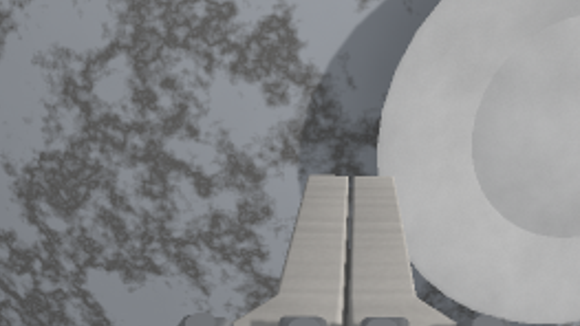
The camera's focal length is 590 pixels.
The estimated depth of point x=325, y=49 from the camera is 25.1 cm.
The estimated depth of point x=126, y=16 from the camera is 25.2 cm.
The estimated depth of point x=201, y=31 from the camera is 25.3 cm.
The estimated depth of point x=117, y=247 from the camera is 31.0 cm.
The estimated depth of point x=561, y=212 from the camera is 27.4 cm.
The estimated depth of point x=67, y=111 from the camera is 27.6 cm.
